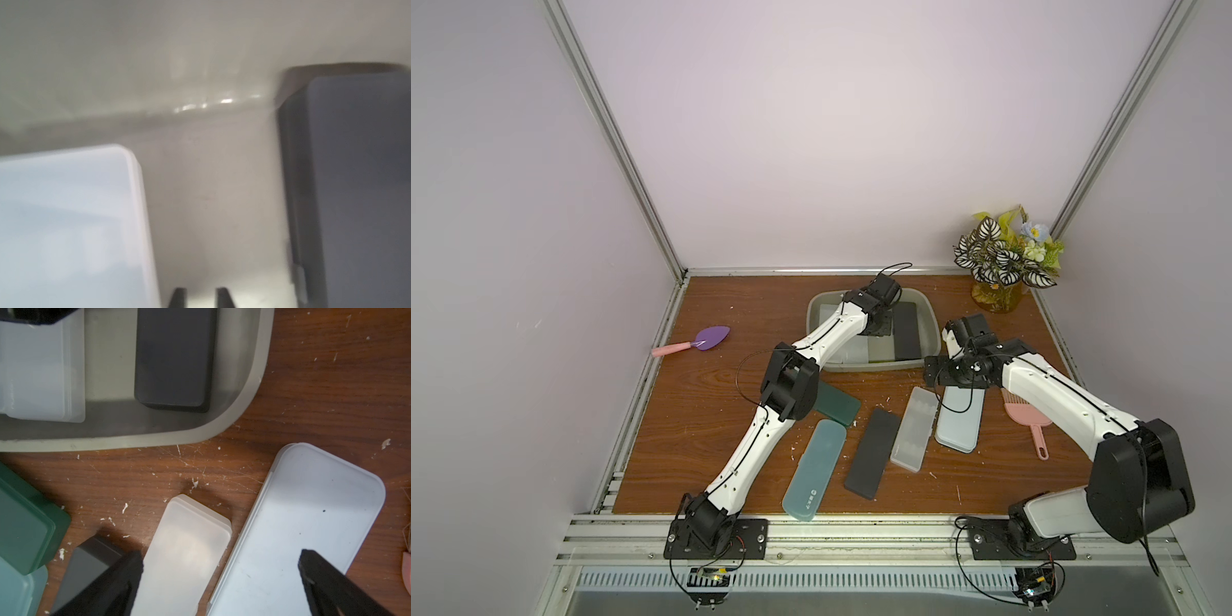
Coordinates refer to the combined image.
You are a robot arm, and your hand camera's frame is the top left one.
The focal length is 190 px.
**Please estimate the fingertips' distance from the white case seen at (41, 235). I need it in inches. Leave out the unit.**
3.1

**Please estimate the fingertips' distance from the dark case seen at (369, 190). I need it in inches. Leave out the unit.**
4.0

